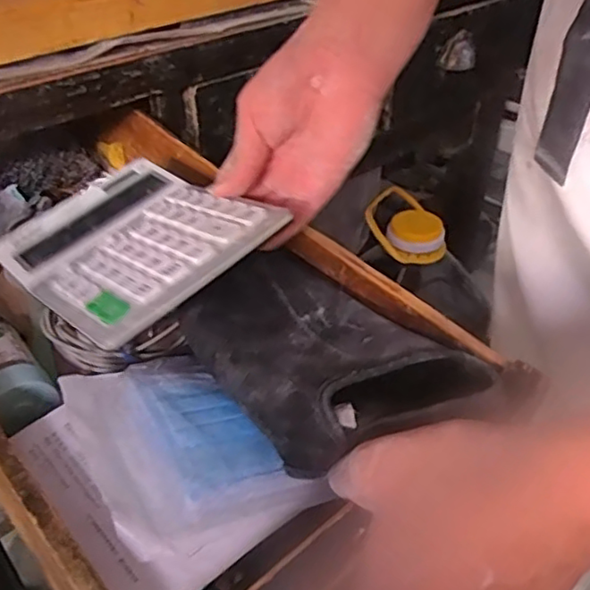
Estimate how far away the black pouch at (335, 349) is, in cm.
37.7
